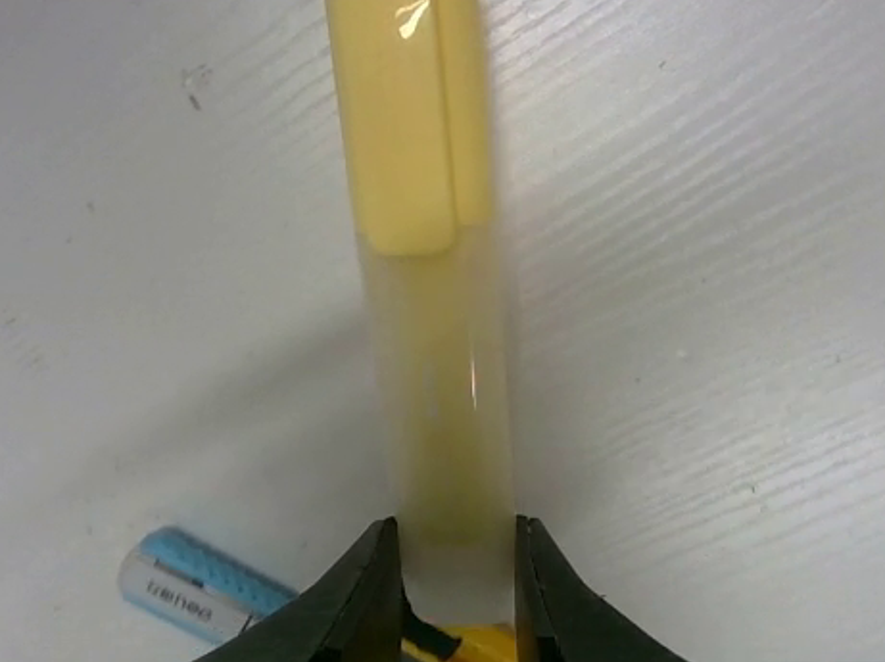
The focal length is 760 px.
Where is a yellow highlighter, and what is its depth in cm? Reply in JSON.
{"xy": [409, 48], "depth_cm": 11.3}
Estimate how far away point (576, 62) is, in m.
0.133
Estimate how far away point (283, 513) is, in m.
0.166
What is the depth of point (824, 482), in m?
0.158
